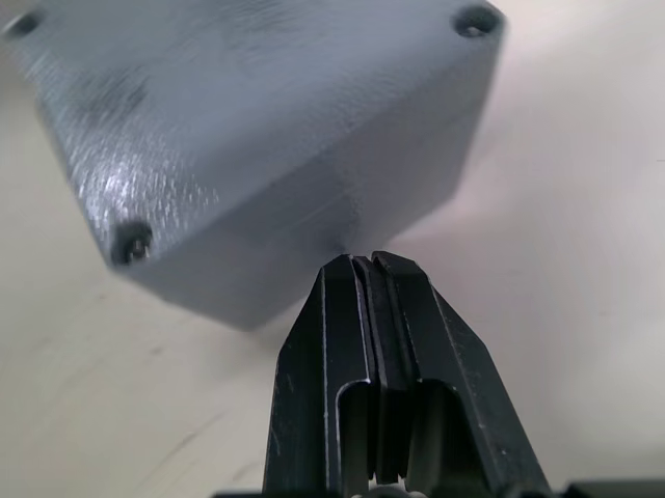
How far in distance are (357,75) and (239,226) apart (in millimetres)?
31

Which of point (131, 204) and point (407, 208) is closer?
point (131, 204)

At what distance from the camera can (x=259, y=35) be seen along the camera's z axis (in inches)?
2.79

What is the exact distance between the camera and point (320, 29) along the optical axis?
0.069m

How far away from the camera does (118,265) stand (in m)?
0.062

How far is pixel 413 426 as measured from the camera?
61 millimetres

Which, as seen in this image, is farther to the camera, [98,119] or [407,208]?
[407,208]

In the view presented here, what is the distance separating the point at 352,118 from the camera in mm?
63

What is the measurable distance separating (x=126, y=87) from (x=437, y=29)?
0.054 meters

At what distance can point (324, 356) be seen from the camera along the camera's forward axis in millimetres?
62

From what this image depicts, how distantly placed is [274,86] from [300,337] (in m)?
0.041

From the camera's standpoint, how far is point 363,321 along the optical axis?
67 millimetres

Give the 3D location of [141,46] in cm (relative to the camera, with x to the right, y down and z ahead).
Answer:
(-3.4, -3.6, 7.5)

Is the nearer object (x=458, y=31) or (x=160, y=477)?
(x=458, y=31)

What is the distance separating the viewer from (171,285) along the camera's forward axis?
7.1 cm

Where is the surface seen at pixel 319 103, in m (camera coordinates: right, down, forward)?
(-0.001, -0.022, 0.065)

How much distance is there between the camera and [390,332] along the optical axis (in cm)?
6.6

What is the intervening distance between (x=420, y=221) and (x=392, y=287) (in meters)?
0.040

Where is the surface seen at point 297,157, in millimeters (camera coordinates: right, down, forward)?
(-5, -13, 62)

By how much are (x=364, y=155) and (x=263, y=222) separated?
0.021m
